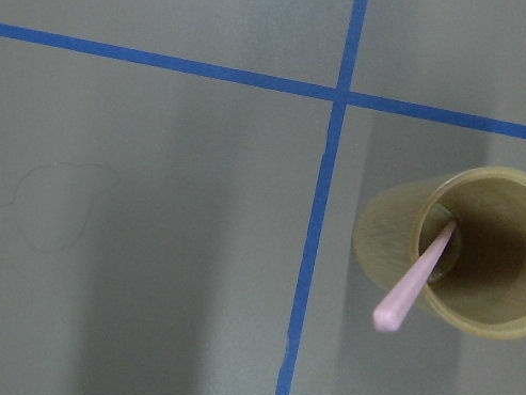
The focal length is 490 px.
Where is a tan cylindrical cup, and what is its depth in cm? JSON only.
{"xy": [495, 284], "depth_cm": 28.4}
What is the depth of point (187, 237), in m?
0.370
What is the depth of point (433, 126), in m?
0.368
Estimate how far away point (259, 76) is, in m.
0.377
